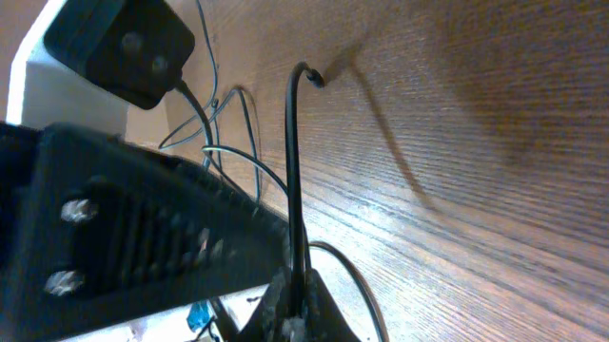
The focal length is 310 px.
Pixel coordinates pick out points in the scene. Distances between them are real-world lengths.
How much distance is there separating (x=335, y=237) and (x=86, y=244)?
6.09 inches

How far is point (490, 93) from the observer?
0.356 feet

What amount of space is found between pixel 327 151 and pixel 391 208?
6.2 centimetres

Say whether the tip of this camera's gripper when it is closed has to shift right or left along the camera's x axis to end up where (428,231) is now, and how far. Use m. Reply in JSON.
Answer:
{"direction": "right", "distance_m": 0.059}

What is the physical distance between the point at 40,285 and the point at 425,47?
0.156 m

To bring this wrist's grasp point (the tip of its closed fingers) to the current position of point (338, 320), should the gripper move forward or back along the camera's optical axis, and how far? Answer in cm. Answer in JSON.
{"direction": "back", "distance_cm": 3.3}

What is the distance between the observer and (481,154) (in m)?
0.115

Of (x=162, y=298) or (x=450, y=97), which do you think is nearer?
(x=162, y=298)

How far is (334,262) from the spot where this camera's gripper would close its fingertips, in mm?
133

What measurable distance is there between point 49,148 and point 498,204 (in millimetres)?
147

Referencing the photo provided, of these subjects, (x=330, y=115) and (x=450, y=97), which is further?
(x=330, y=115)

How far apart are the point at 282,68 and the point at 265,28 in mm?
43

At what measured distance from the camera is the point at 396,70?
0.473 ft

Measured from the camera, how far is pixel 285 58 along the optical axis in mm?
235

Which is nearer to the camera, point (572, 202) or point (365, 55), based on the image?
point (572, 202)

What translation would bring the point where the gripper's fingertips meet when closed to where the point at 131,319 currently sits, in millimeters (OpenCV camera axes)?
(-50, 9, -5)

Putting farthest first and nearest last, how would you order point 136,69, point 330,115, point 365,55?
point 330,115 > point 365,55 > point 136,69

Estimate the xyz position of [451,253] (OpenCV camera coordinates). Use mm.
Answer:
(65, 36, 134)

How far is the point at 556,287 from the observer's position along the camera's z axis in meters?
0.101

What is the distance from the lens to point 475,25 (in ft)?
0.359

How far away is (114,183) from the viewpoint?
9.2 cm

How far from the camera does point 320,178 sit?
0.722 ft

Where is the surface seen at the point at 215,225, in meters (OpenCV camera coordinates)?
(-0.027, 0.018, 0.097)

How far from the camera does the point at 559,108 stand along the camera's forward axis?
92mm

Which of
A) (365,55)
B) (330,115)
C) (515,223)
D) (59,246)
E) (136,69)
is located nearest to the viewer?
(59,246)

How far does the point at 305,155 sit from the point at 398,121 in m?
0.096

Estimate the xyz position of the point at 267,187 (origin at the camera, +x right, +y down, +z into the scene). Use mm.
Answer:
(-34, 18, 310)
